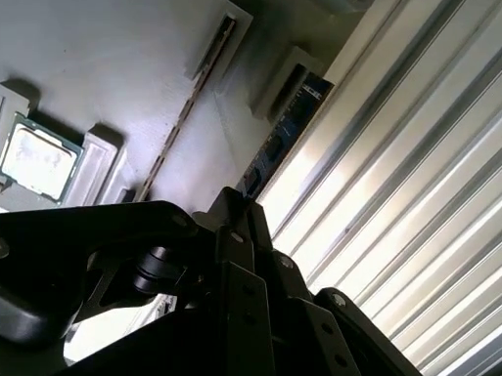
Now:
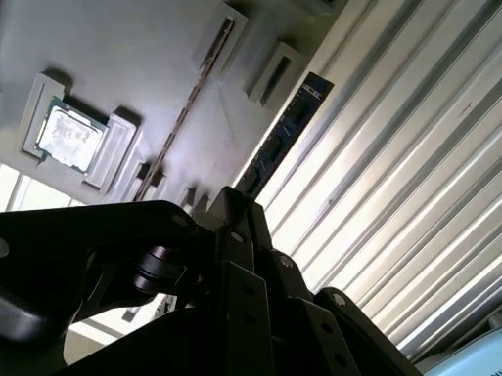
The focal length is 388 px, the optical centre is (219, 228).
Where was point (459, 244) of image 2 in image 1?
[496, 280]
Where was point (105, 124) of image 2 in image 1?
[79, 145]
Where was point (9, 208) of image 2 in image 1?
out of view
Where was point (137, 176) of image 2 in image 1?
hidden
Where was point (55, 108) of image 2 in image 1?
[19, 127]
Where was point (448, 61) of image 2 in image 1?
[495, 68]
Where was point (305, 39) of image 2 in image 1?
[324, 42]
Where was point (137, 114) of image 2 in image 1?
[119, 133]
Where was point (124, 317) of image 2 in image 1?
hidden
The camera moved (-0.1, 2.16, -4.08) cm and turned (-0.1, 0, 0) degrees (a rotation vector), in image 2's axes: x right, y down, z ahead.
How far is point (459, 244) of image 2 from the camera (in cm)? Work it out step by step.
In image 1: (496, 280)
Lens distortion: small
With the camera's turn undone = (496, 280) rotated by (0.1, 0, 0) degrees = (496, 279)
Disparity in x = 496 − 459 = 37 px
Pixels from centre = 496 − 219 = 277 px
Depth = (focal length × move right − pixels from centre × move ahead) / disparity = (388 × (-0.1) − 277 × (-4.08)) / 37 = (-38.8 − (-1130.16)) / 37 = 1091.36 / 37 = 29.5 cm
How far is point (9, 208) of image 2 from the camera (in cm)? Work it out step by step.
In image 1: out of view, so can't triangulate
Estimated depth ≈ 28.6 cm
